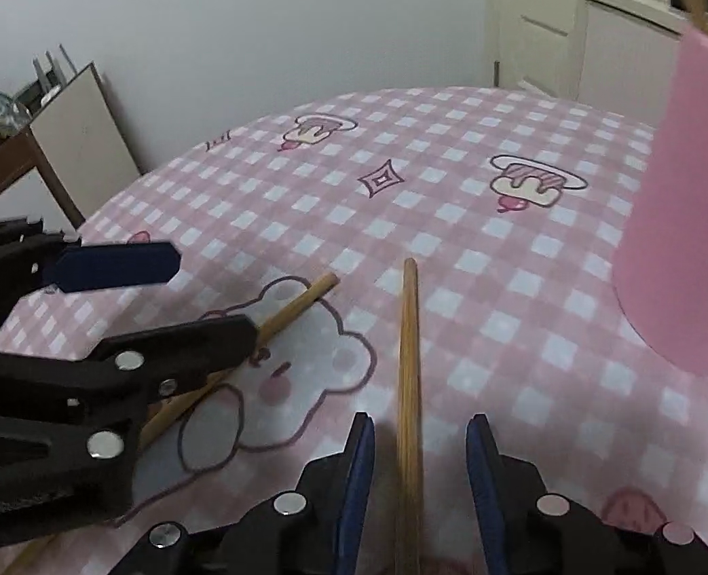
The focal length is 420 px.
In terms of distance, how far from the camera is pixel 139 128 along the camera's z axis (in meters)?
1.298

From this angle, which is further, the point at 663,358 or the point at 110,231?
the point at 110,231

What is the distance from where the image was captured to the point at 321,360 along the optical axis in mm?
153

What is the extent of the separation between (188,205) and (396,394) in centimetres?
18.2

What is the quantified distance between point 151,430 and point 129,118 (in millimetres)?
1486

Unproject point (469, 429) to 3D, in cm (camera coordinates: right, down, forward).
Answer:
(3.2, 4.0, 11.1)

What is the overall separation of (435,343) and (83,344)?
0.178 meters

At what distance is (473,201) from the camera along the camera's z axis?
7.70 inches

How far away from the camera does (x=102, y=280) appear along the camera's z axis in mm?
142

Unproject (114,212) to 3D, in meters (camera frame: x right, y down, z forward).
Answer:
(-0.176, -0.057, 0.267)

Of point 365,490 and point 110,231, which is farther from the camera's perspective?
point 110,231

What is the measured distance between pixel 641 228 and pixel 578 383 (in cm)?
6.0

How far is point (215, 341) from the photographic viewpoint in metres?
0.120

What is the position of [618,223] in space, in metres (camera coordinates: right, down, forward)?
(0.123, -0.033, 0.169)

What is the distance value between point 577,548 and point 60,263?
172mm

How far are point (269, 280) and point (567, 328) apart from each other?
126 mm

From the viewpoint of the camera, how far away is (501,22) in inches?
48.96

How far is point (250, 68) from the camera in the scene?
129.0cm

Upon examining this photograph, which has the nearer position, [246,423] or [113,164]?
[246,423]

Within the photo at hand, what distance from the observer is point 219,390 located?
0.153m

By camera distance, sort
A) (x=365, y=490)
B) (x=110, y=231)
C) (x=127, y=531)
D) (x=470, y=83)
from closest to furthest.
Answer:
(x=365, y=490)
(x=127, y=531)
(x=110, y=231)
(x=470, y=83)

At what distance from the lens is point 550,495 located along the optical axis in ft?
0.240

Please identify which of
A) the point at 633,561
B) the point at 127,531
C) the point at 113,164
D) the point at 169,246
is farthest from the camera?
the point at 113,164
